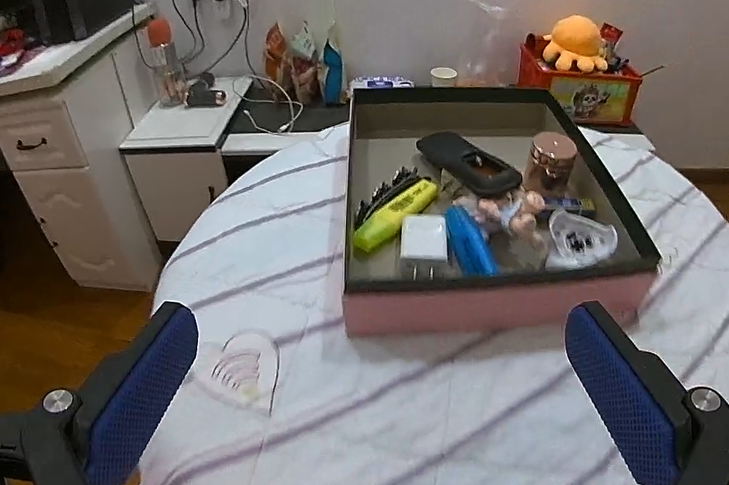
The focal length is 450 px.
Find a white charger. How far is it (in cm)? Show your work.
Pixel: (425, 240)
Edges: (400, 246), (447, 246)
Span in the image = 447 - 400 = 47 px
Actual span: about 3.7 cm
Distance = focal length * actual span / span in the image = 450 * 3.7 / 47 = 35.4 cm
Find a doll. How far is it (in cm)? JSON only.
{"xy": [504, 211], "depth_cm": 34.9}
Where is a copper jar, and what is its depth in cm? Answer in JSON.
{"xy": [551, 164], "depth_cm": 39.7}
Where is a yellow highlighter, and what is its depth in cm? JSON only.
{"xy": [394, 213], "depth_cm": 38.6}
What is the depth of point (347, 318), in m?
0.287
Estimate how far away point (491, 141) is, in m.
0.509
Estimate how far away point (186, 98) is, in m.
1.188
